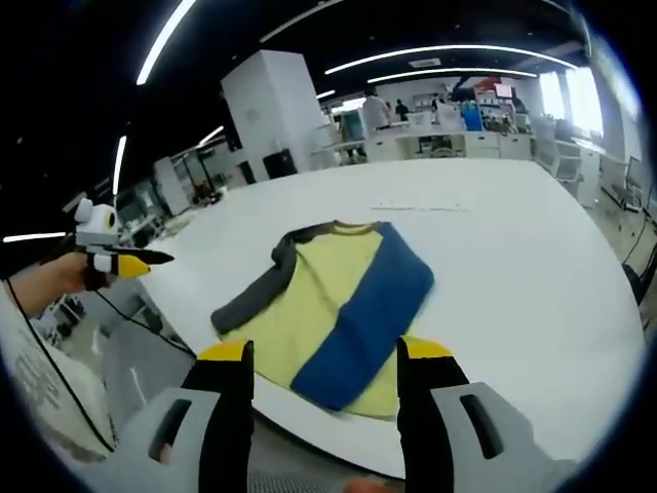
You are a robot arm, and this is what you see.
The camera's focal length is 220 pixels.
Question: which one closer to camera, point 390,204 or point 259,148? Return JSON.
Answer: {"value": "point 390,204"}

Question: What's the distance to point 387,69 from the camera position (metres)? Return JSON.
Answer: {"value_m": 5.01}

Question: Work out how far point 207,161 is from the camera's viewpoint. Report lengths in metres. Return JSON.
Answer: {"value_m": 6.96}

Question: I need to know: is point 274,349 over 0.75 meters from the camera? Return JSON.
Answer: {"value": false}

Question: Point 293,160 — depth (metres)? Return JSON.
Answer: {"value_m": 2.92}

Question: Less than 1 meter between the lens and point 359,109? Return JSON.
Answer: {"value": false}

